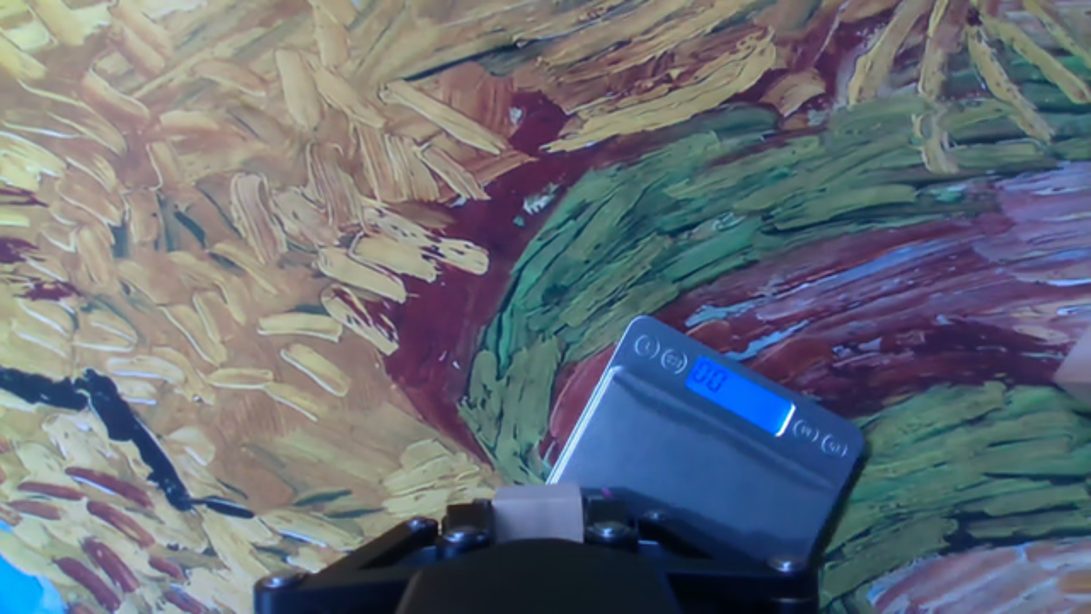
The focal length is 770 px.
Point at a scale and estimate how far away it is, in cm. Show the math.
Position in the image: (710, 446)
Edge pixels: (592, 395), (832, 516)
Span in the image = √((832 − 592)² + (516 − 395)²) = 269 px
Actual span ≈ 10.7 cm
Depth = focal length × actual span ÷ span in the image = 770 × 10.7 ÷ 269 = 30.6 cm
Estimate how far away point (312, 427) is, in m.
0.326
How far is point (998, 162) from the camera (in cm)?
32.8
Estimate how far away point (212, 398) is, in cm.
32.8
